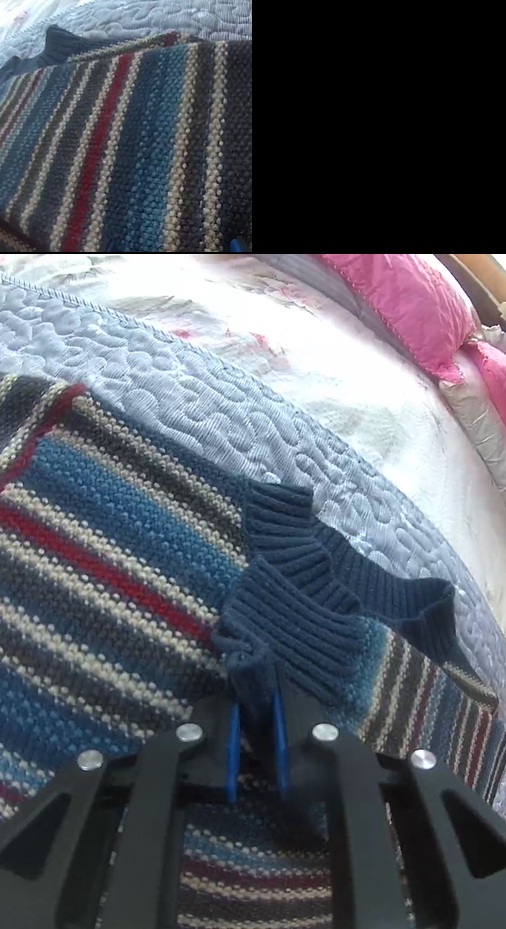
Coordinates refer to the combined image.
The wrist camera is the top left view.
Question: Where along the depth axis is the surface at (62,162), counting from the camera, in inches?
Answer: 7.1 inches.

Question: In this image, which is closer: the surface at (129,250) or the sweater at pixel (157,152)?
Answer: The surface at (129,250).

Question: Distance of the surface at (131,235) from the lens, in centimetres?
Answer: 13.1 centimetres.

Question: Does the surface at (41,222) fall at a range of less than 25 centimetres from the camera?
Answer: Yes.

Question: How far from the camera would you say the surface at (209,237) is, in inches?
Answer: 4.4 inches.

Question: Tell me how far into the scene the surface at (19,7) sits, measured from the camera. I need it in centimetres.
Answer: 53.4 centimetres.

